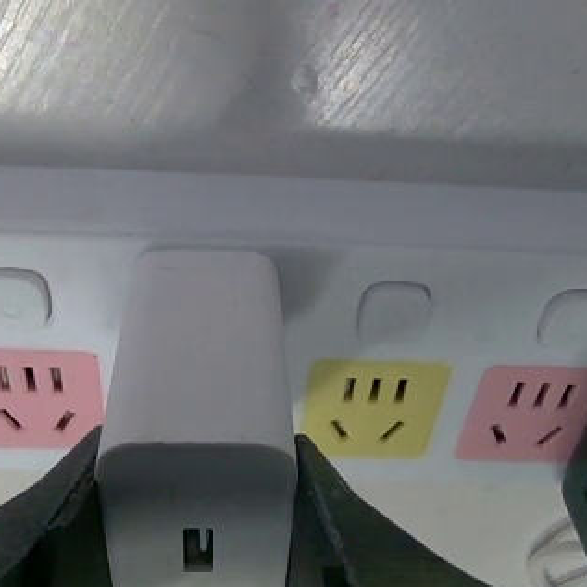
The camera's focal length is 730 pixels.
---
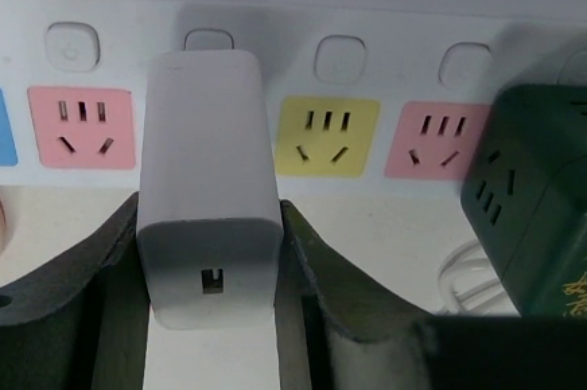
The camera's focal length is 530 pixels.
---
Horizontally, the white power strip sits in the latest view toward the left.
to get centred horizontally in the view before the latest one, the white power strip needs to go left.
